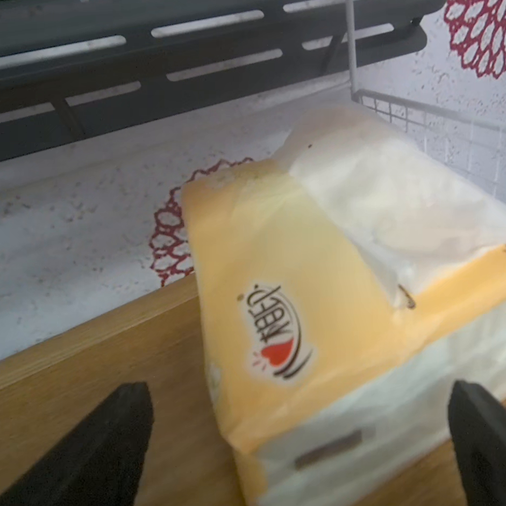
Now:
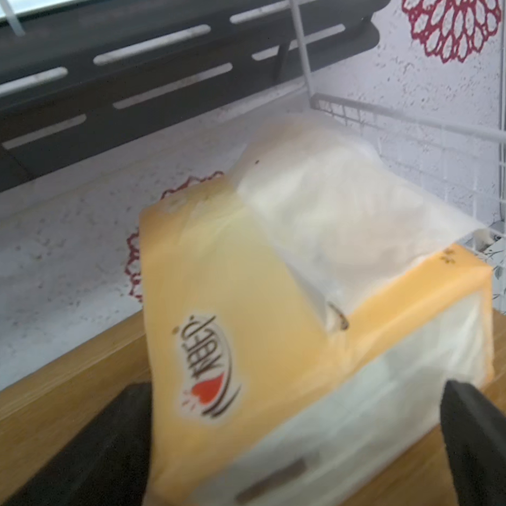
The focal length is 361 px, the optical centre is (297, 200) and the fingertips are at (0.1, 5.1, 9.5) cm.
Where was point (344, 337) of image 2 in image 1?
[411, 315]
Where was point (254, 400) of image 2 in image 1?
[325, 366]
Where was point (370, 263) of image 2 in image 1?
[431, 250]
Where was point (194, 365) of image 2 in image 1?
[262, 330]
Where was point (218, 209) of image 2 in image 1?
[271, 188]
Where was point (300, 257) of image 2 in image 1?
[362, 238]
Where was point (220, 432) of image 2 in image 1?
[292, 393]
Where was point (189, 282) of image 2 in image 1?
[247, 253]
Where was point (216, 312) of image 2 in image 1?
[281, 282]
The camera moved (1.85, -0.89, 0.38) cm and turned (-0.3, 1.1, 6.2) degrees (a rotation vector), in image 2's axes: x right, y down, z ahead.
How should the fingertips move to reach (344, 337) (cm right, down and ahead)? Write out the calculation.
Same point in image 1: (411, 315)
Lens distortion: small
Corrected for the turn = (411, 315) rotated by (0.3, -1.1, -6.2) degrees = (415, 300)
Disparity in x = 415 − 344 = 71 px
Pixels from centre = 415 − 297 = 118 px
Depth = (focal length × move right − pixels from centre × move ahead) / disparity = (361 × 1.85 − 118 × 0.38) / 71 = (667.85 − 44.84) / 71 = 623.01 / 71 = 8.8 cm
Right of the camera ≈ 1.1 cm
Down from the camera ≈ 3.1 cm
Offset = (right, down, depth) − fingertips = (1.1, 3.1, 8.8) − (0.1, 5.1, 9.5) = (1.0, -2.0, -0.7) cm
Between the fingers? no
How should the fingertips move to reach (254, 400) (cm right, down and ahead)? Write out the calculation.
Same point in image 1: (325, 366)
Lens distortion: small
Corrected for the turn = (325, 366) rotated by (0.3, -1.1, -6.2) degrees = (336, 360)
Disparity in x = 336 − 254 = 82 px
Pixels from centre = 336 − 297 = 39 px
Depth = (focal length × move right − pixels from centre × move ahead) / disparity = (361 × 1.85 − 39 × 0.38) / 82 = (667.85 − 14.82) / 82 = 653.03 / 82 = 8.0 cm
Right of the camera ≈ -1.0 cm
Down from the camera ≈ 4.1 cm
Offset = (right, down, depth) − fingertips = (-1.0, 4.1, 8.0) − (0.1, 5.1, 9.5) = (-1.1, -1.0, -1.5) cm
Between the fingers? maybe
